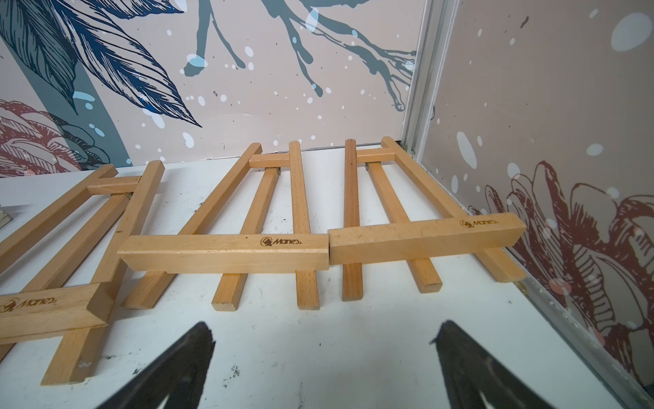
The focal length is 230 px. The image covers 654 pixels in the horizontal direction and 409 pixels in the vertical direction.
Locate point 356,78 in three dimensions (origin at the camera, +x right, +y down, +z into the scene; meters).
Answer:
(0.060, -0.220, 0.437)

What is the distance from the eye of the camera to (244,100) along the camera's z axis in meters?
0.426

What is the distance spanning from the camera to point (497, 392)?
6.4 cm

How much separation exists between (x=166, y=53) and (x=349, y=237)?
0.409 metres

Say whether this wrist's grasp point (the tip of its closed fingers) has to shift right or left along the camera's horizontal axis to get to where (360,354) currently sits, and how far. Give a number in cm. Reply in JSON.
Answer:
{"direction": "right", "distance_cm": 2.8}

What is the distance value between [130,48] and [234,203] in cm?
28.9

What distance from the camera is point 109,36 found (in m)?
0.347

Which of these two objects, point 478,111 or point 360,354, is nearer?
point 360,354

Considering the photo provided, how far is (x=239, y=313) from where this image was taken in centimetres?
20.9

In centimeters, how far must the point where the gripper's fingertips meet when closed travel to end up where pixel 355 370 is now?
10.8

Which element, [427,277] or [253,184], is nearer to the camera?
[427,277]

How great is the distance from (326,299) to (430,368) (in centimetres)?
9.6

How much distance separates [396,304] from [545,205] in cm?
20.5

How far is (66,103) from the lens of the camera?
1.248ft

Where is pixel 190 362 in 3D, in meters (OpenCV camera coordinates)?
(-0.048, 0.053, 0.081)

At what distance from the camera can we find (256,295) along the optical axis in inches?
8.77

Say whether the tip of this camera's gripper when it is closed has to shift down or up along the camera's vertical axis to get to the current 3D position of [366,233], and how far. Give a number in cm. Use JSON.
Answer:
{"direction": "up", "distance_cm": 2.3}

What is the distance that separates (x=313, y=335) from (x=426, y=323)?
3.91 inches

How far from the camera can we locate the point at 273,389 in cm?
16.7

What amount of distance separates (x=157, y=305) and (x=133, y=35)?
38.2 cm

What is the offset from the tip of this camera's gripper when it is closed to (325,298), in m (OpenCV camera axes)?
(0.000, 0.035, 0.124)

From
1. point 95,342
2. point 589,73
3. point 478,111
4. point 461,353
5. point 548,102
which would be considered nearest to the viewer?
point 461,353

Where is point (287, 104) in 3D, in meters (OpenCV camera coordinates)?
(-0.072, -0.176, 0.443)

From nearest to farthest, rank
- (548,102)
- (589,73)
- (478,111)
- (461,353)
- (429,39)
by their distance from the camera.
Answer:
(461,353) → (589,73) → (548,102) → (478,111) → (429,39)

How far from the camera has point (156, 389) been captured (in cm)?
6.5

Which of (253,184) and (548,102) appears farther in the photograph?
(253,184)

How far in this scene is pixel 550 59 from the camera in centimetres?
23.0
